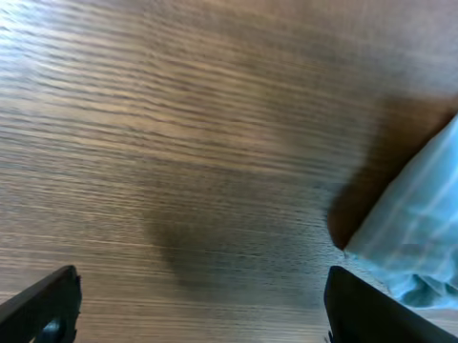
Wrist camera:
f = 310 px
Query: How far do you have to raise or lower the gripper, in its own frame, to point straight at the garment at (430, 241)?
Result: It's 21 mm down.
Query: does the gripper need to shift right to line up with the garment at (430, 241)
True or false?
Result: true
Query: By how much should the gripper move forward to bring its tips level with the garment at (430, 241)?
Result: That'd be 45 mm.
